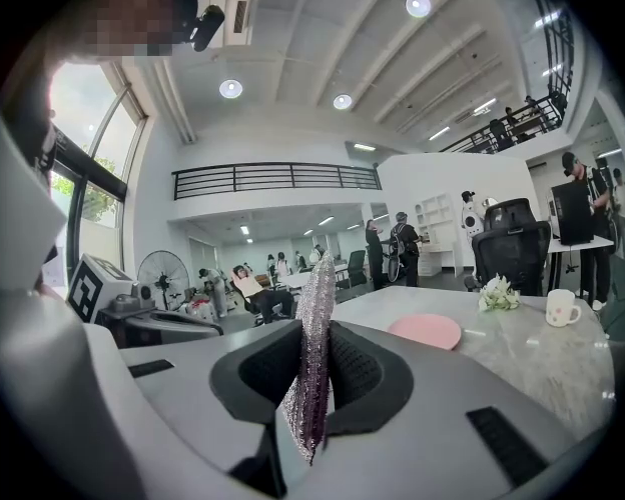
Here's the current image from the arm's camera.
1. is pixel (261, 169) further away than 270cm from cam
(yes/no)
yes
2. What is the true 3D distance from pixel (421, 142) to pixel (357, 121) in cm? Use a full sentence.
Measured in 3D, the distance from pixel (421, 142) to pixel (357, 121) is 270cm.
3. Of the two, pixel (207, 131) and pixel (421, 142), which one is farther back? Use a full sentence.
For pixel (207, 131) versus pixel (421, 142), the deeper object is pixel (421, 142).
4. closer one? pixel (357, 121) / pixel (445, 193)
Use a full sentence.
Comparing pixel (357, 121) and pixel (445, 193), the smaller distance from the camera belongs to pixel (445, 193).
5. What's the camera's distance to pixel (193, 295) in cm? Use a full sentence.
Pixel (193, 295) is at a depth of 352cm.
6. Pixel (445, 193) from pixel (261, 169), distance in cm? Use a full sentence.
The real-world distance between pixel (445, 193) and pixel (261, 169) is approximately 456cm.
